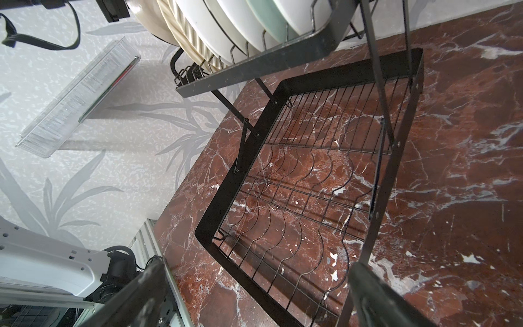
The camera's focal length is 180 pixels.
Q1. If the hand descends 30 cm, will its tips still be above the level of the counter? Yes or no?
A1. no

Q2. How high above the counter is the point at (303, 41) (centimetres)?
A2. 24.7 cm

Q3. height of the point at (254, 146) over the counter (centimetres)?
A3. 4.9 cm

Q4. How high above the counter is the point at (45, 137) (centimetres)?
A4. 36.0 cm

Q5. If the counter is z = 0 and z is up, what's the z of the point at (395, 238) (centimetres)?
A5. 0.0 cm

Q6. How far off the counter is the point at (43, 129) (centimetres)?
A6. 37.2 cm

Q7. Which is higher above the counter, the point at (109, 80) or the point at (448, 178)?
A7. the point at (109, 80)

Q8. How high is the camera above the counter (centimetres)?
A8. 30.4 cm

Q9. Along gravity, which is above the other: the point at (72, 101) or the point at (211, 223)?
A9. the point at (72, 101)

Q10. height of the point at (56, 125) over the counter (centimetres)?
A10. 36.0 cm

